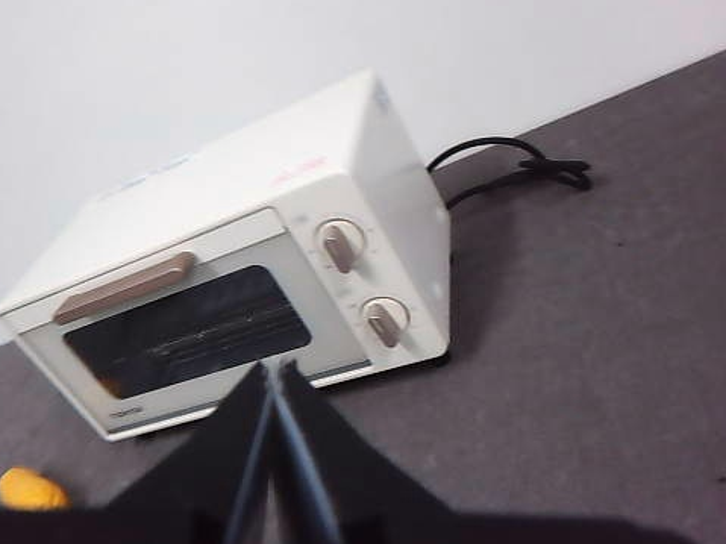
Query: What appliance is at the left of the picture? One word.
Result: Oven
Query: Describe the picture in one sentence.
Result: A white toaster oven with two knobs and a brownish handle sits on a dark grey surface against a white background, with a black cord behind it, a yellow-orange object at lower left and a dark gripper in the foreground.
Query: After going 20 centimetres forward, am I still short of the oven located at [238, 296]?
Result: Yes.
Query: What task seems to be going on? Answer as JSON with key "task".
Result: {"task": "unclear; the gripper is near a white toaster oven, perhaps to operate it"}
